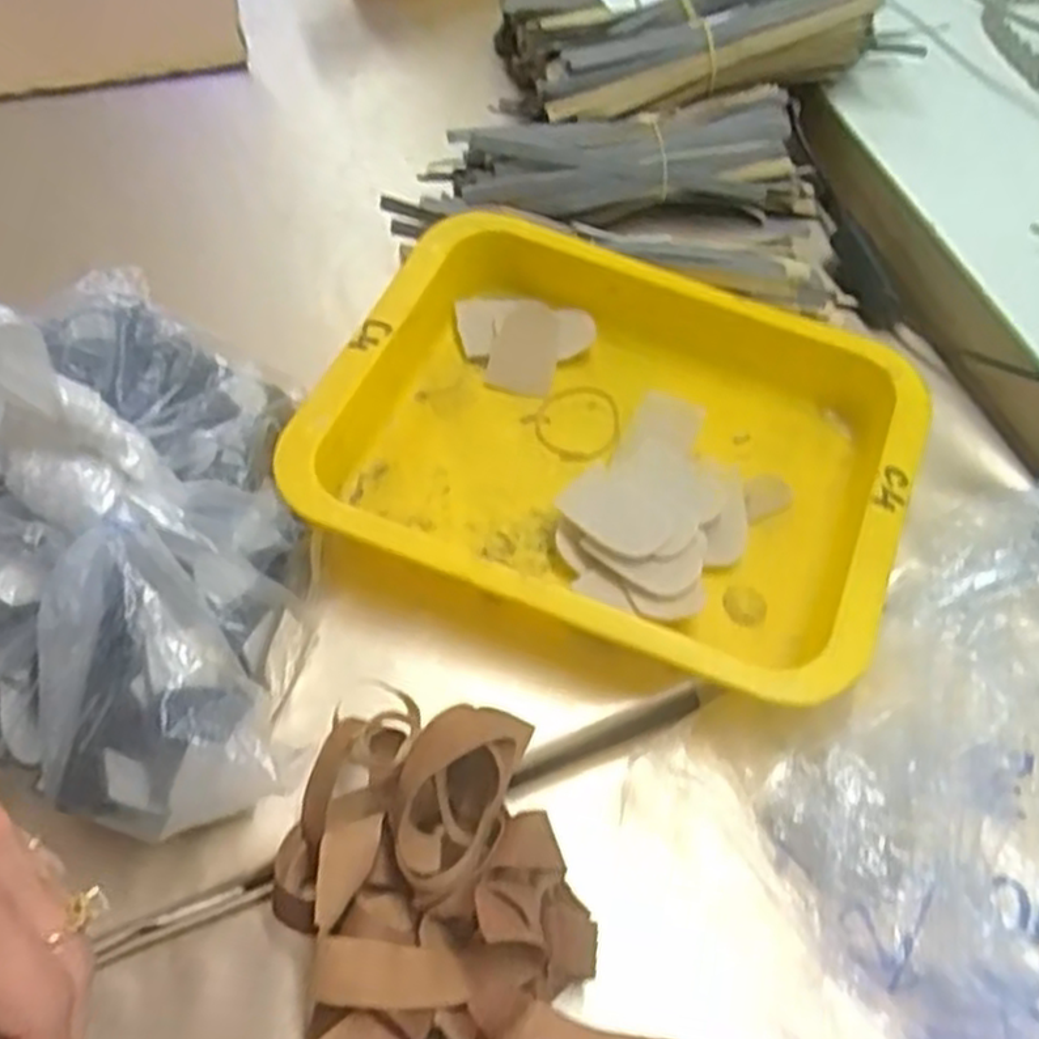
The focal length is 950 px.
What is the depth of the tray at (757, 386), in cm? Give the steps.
Edge pixels: (306, 393), (886, 595)
True span ~ 28.4 cm
Span in pixels = sqrt((886 - 306)**2 + (595 - 393)**2) = 614 px
Distance from the camera = focal length * true span / span in pixels = 950 * 28.4 / 614 = 43.9 cm
